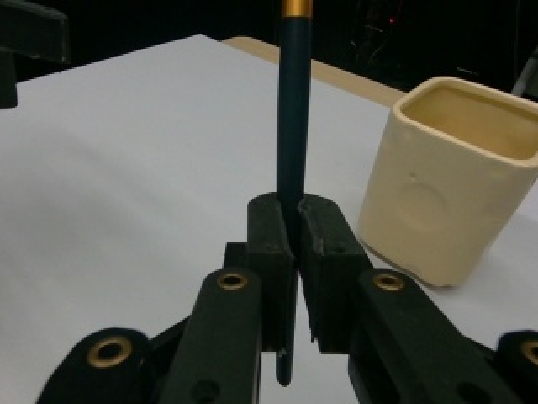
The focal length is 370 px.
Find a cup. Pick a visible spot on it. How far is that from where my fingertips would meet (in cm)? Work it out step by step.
Where the fingertips would meet: at (287, 222), depth ~ 11.2 cm
Cup: at (417, 217), depth ~ 22.2 cm
Forward = object depth - fingertip depth = 22.2 - 11.2 = 11.0 cm
Right of the fingertips ~ 8.8 cm
Down from the fingertips ~ 0.4 cm
Distance = sqrt(forward**2 + right**2 + down**2) = sqrt(11.0**2 + 8.8**2 + 0.4**2) = 14.1 cm
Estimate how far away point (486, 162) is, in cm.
17.9
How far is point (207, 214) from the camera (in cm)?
29.7
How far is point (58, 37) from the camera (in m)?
0.179
